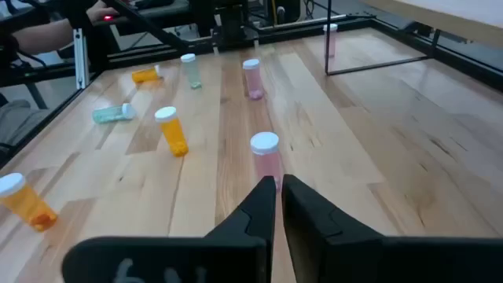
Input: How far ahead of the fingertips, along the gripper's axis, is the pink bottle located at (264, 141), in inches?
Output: 5 inches
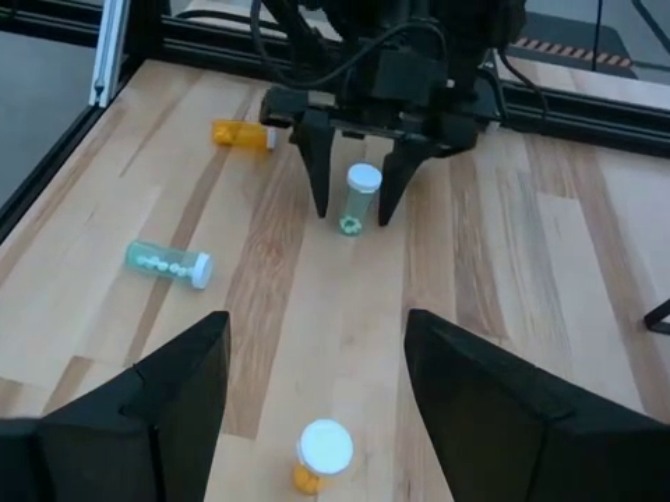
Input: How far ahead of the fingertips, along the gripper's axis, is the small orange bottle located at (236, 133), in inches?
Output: 14 inches
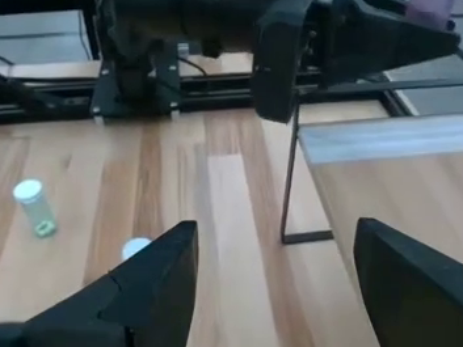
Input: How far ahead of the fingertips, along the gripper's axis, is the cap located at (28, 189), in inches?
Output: 11 inches
